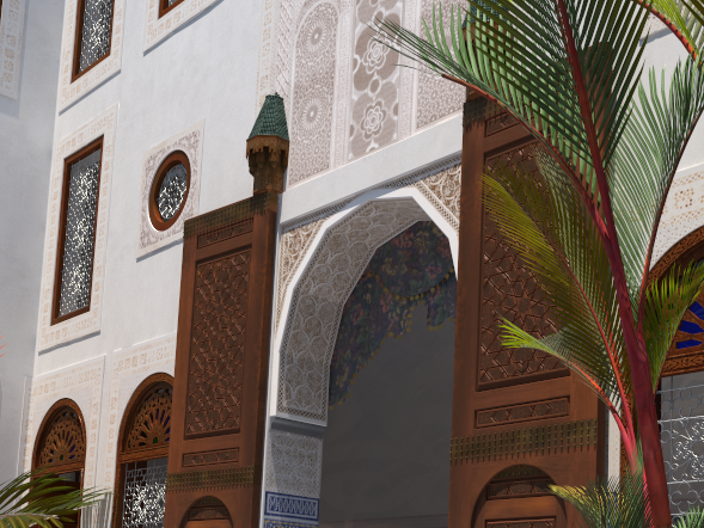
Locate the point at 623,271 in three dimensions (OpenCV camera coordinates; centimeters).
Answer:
(49, 1, 190)

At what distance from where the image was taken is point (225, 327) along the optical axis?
14.6 ft

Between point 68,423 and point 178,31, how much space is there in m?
2.05

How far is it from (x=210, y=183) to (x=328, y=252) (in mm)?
952

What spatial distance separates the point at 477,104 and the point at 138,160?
248 centimetres

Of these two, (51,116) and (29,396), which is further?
(51,116)

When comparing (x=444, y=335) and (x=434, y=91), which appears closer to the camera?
(x=434, y=91)

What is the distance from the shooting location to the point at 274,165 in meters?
4.49

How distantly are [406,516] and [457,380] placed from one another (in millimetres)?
3622

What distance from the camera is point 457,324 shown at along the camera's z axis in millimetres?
3414

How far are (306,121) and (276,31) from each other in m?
0.54

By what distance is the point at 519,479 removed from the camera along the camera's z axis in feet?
10.0

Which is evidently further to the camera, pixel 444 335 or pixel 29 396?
pixel 444 335

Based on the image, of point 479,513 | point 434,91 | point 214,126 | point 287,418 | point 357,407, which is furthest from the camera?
point 357,407

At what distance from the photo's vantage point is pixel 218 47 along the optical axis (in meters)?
5.21

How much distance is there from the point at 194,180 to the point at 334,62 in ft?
3.33

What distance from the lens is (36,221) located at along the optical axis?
20.6ft

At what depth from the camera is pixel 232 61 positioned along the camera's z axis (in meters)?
5.08

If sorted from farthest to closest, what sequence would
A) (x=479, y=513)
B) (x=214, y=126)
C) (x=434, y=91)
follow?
(x=214, y=126) > (x=434, y=91) > (x=479, y=513)

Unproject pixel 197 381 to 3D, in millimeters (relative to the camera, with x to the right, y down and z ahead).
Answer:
(-654, 496, 4492)

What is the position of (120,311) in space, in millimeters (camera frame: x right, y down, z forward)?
(-1155, 244, 5395)

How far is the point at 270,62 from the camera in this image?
481cm

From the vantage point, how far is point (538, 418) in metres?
3.05
